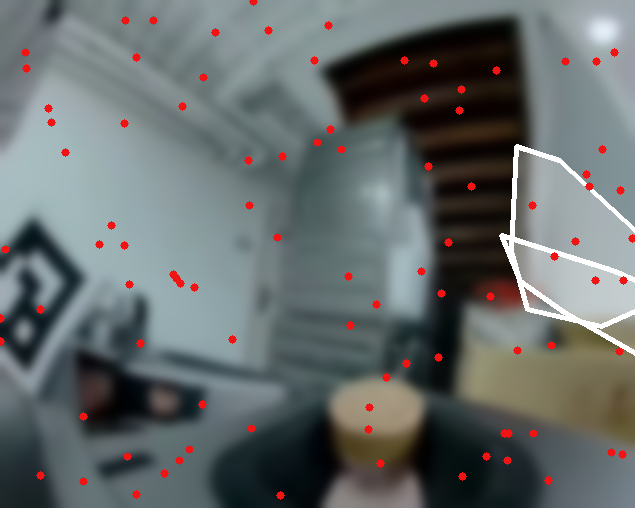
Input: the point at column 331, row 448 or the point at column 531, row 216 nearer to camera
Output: The point at column 331, row 448
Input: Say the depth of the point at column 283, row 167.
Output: Around 2.68 metres
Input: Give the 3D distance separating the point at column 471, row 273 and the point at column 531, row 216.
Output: Around 0.79 metres
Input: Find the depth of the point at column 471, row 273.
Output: Around 1.89 metres
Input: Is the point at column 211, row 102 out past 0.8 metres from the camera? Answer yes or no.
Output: Yes
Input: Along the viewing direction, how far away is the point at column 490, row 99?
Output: Around 1.03 metres
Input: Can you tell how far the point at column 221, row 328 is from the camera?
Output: Around 2.21 metres
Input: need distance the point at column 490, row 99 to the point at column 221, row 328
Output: Around 2.86 metres
